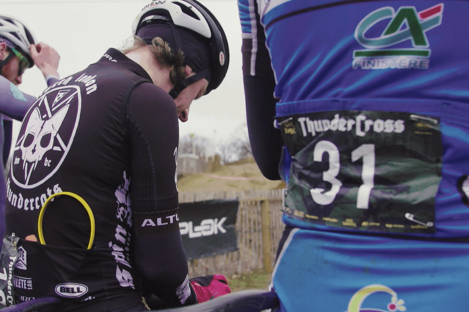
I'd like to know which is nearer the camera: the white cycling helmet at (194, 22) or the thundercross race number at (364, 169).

thundercross race number

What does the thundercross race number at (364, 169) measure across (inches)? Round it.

7

